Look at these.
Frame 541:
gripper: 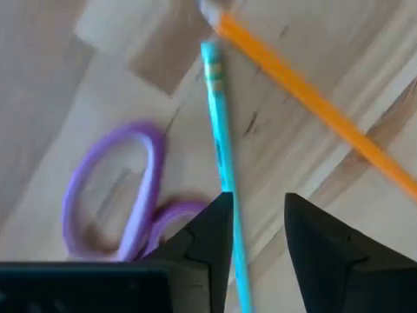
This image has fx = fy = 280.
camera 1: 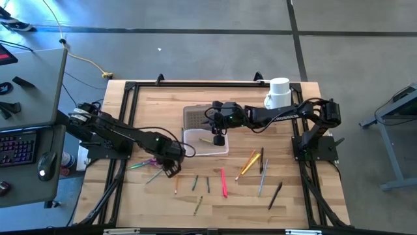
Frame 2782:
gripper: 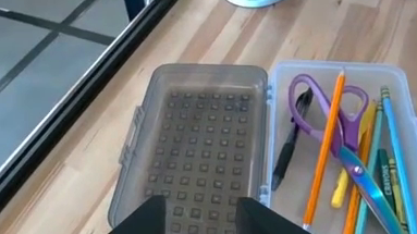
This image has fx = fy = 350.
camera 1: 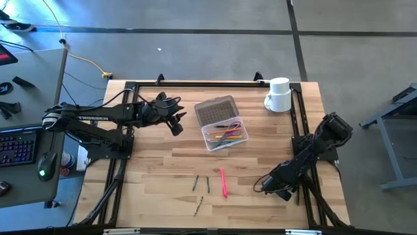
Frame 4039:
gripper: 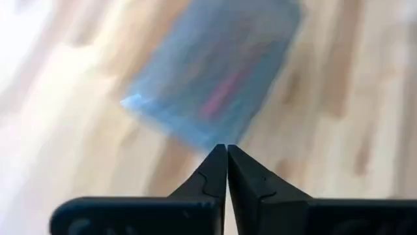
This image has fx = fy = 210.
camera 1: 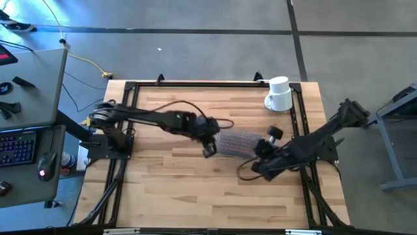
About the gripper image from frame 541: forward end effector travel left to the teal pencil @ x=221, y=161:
3 centimetres
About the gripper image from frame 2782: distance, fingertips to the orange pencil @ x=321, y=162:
25 centimetres
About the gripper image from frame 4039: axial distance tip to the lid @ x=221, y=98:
12 centimetres
